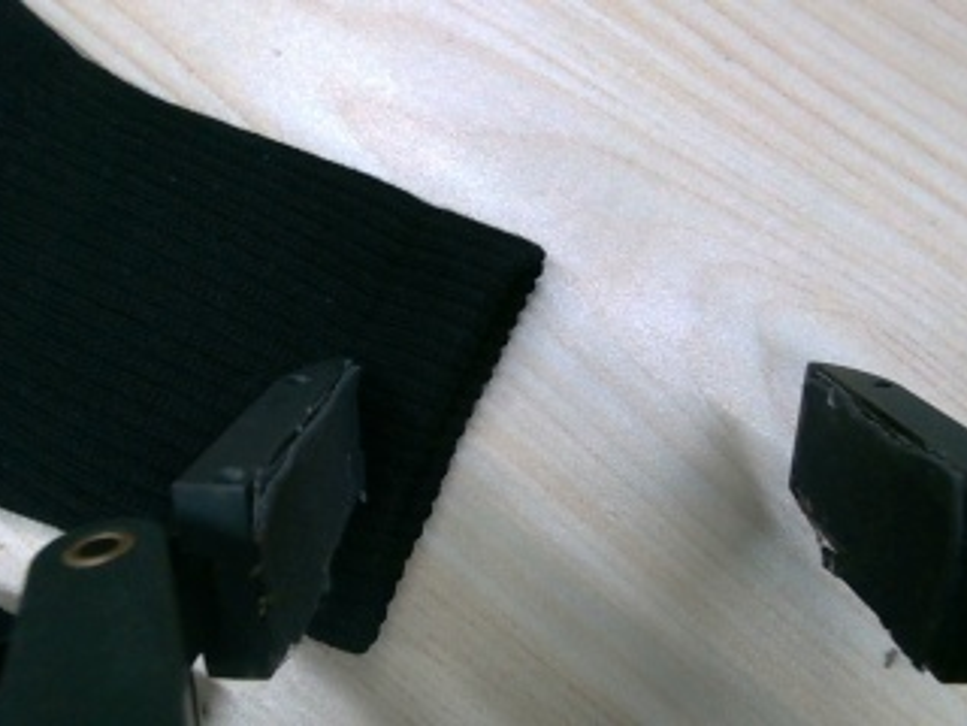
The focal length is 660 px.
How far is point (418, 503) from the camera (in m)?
0.107
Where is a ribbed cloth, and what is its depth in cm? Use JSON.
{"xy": [137, 258], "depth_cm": 11.3}
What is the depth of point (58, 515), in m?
0.102
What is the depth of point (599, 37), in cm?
13.2
